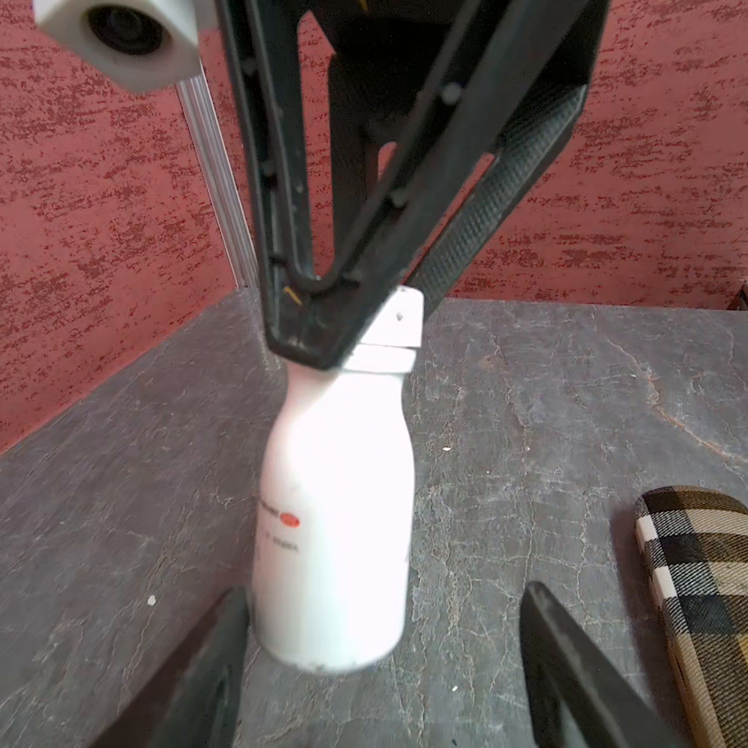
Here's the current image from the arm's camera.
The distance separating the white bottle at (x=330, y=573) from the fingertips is 2.0 centimeters.
